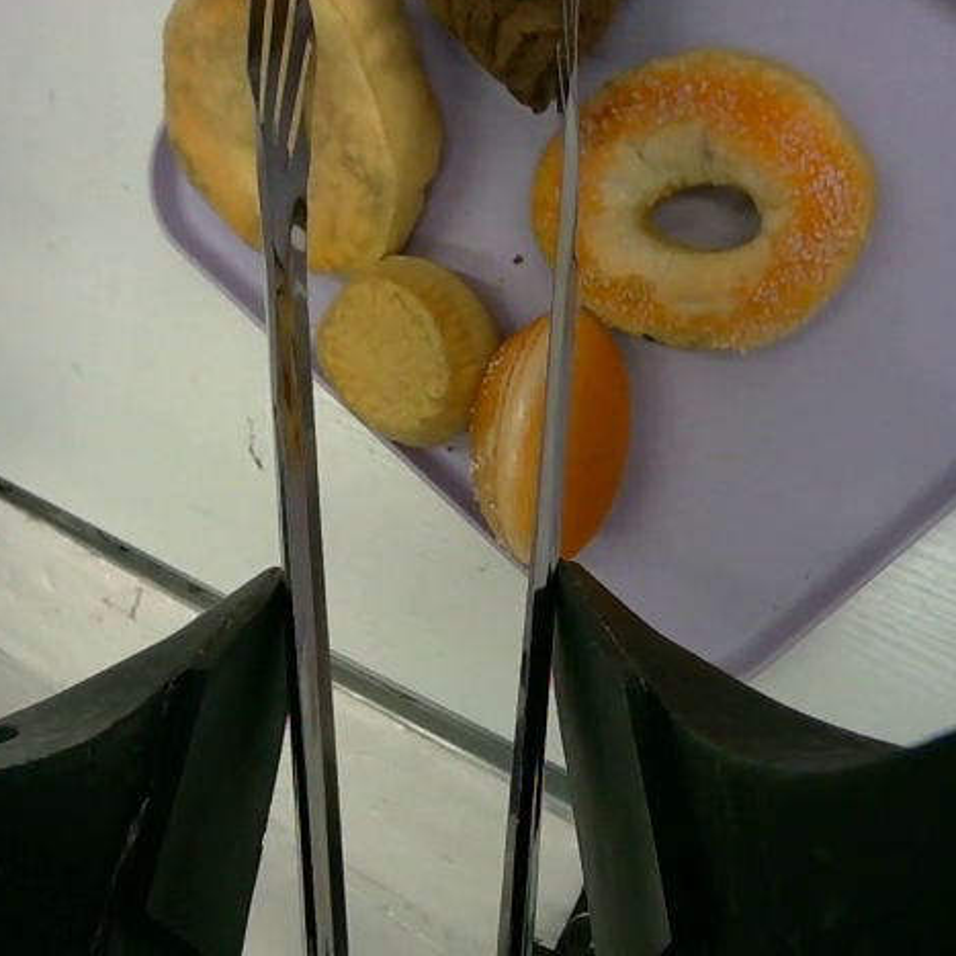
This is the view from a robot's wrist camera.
**Which way should I jog the tool to line it up with the bread at [377, 132], left or right?
1. right 2. left**
2

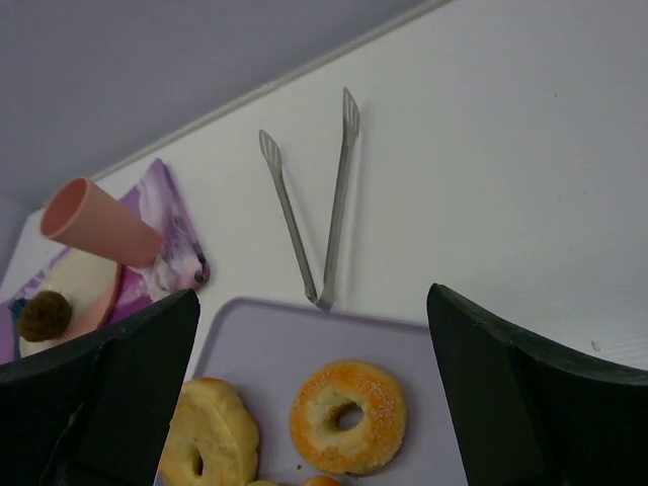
**Which way should I jog the tool to line it up with the purple placemat at [180, 267], left or right?
1. right 2. left**
2

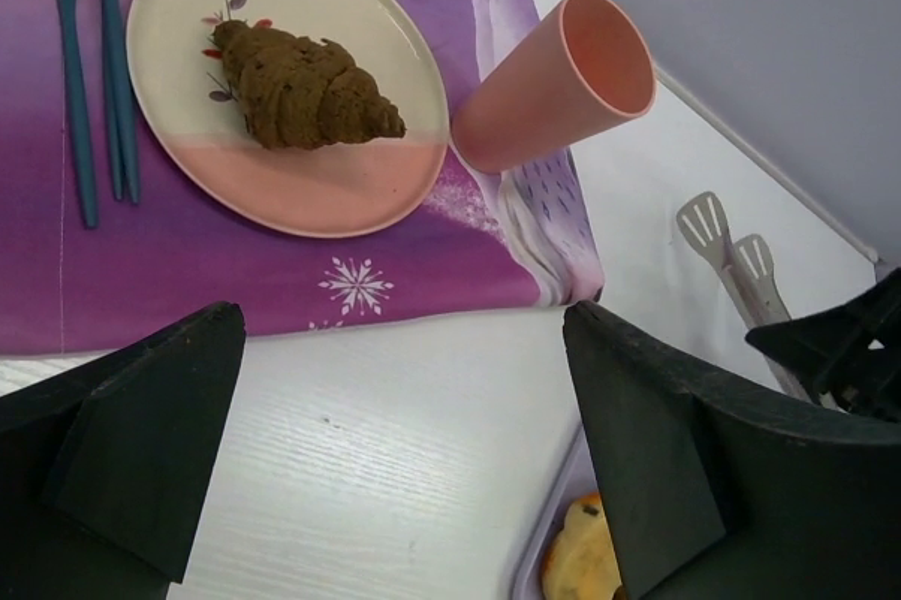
**Which way should I jog the tool to line it up with the purple placemat at [35, 285], left or right?
1. left 2. right**
1

